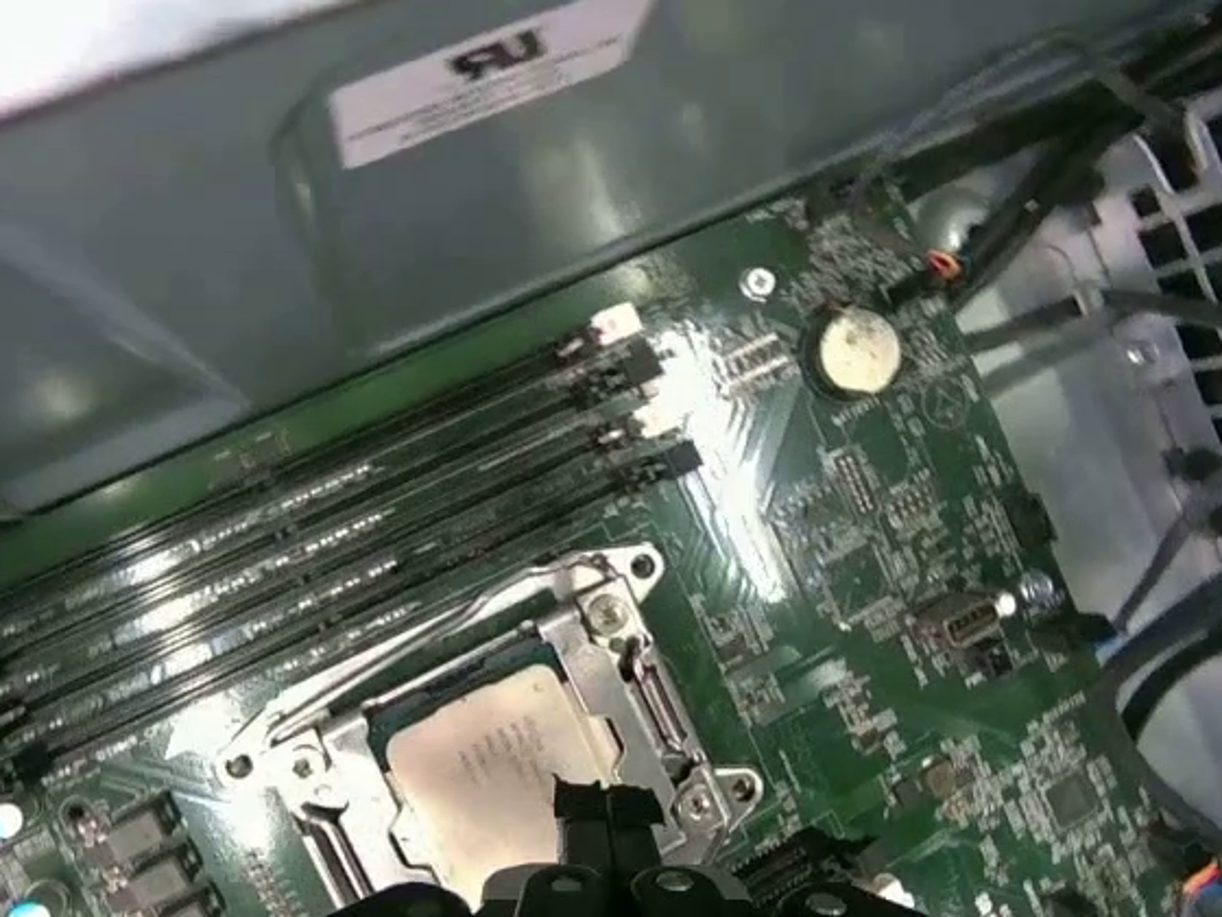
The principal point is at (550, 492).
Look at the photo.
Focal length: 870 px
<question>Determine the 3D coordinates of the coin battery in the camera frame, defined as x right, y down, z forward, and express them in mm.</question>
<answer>(71, -33, 198)</answer>
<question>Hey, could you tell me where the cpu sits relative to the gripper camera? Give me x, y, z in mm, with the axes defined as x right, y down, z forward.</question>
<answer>(7, 54, 152)</answer>
